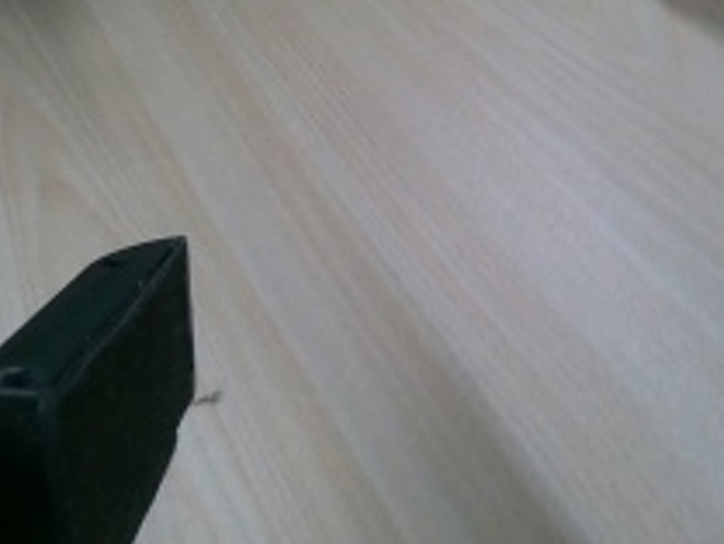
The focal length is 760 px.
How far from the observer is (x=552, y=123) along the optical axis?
204 mm

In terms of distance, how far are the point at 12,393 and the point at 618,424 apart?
0.132 m

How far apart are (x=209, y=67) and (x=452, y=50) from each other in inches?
3.09

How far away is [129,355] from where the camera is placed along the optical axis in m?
0.078

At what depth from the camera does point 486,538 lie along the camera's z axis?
158 millimetres

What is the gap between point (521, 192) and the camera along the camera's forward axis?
0.642ft

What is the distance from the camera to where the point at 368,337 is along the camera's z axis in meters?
0.185

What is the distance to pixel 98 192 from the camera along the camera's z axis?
0.740 ft

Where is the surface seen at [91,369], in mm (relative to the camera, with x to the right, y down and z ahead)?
(-24, 9, 70)

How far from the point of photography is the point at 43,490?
0.066 meters

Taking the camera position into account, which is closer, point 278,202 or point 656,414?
point 656,414

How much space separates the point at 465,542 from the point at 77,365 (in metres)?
0.112

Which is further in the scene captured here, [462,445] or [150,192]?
[150,192]

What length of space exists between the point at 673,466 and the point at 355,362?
2.90 inches

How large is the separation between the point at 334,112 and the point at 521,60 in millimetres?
57

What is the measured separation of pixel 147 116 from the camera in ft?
0.778

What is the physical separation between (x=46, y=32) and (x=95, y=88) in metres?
0.040

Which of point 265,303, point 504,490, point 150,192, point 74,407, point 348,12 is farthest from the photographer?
point 348,12

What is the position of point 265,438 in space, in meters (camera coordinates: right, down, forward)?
(-0.022, 0.038, 0.178)

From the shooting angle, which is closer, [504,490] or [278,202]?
[504,490]

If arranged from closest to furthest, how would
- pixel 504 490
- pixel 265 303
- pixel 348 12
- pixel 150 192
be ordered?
pixel 504 490 → pixel 265 303 → pixel 150 192 → pixel 348 12

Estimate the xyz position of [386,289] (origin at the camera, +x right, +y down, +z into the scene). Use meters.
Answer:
(0.006, 0.004, 0.190)

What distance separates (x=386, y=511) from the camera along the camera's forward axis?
0.540 feet
